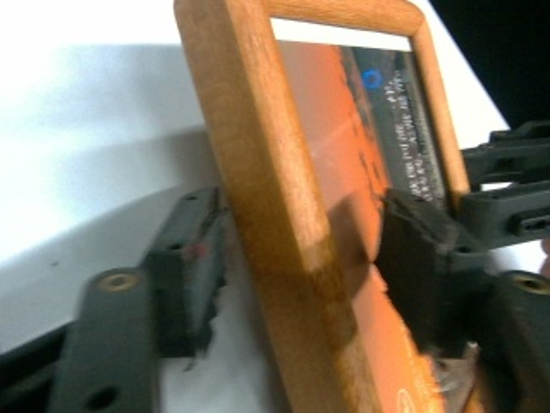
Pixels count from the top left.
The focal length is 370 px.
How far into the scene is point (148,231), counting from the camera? Looks like 109 mm.
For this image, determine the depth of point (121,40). I'd say 130 mm.
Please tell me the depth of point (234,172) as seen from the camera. The camera is 81 mm from point (234,172).
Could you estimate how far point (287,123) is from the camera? Its depth is about 75 mm.
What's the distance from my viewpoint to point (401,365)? About 108 mm.
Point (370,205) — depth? Around 102 mm.
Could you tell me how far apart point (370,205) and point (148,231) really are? Around 64 mm, point to point.
